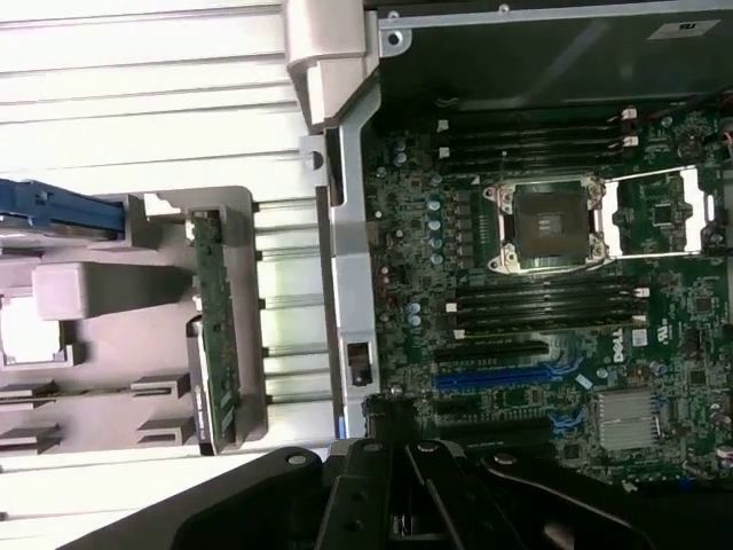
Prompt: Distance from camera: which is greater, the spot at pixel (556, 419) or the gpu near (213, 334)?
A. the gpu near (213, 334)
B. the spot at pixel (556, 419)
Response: B. the spot at pixel (556, 419)

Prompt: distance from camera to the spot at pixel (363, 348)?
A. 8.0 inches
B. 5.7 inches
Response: A. 8.0 inches

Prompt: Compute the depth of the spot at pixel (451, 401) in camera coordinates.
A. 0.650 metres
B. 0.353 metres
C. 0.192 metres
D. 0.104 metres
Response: B. 0.353 metres

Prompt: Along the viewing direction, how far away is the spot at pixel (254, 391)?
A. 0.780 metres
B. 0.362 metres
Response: B. 0.362 metres

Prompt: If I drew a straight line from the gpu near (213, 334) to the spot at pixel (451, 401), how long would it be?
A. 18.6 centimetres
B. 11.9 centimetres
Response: A. 18.6 centimetres

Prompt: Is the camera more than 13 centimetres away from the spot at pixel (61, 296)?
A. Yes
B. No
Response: A. Yes

